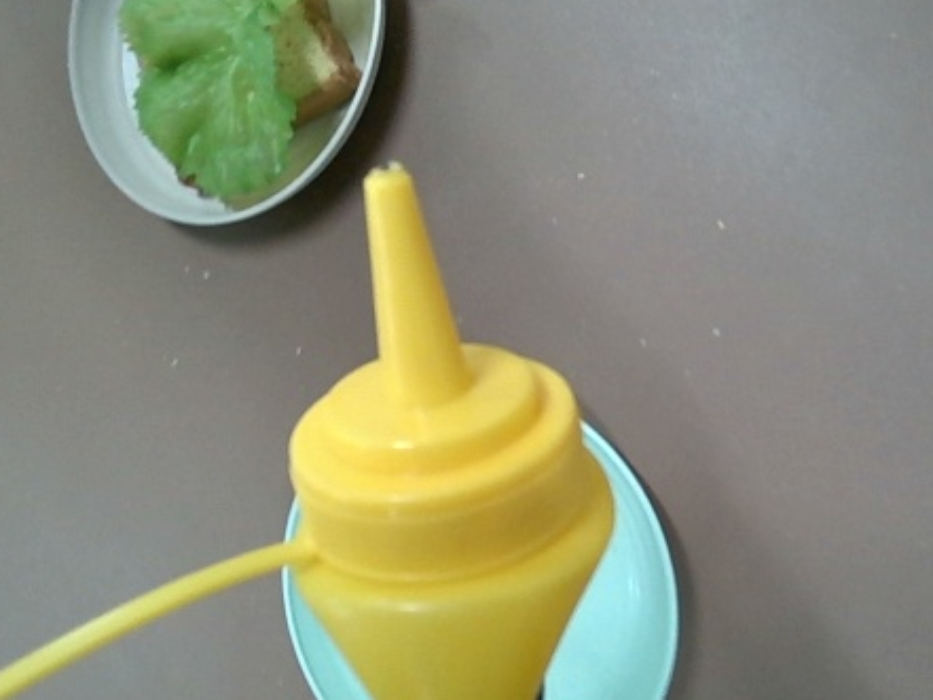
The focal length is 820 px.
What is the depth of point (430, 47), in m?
0.404
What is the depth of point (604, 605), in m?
0.370
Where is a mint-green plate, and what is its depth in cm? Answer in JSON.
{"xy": [614, 660], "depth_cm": 36.8}
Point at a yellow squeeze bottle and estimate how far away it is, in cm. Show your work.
Pixel: (453, 495)
Edges: (295, 487), (592, 572)
Apparent size = √((592 - 295)² + (572 - 487)²) = 309 px
Physical size ≈ 3.8 cm
Depth = focal length × physical size / apparent size = 820 × 3.8 / 309 = 10.1 cm
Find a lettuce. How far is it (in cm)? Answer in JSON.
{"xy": [199, 15], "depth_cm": 40.0}
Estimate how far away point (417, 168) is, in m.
0.407
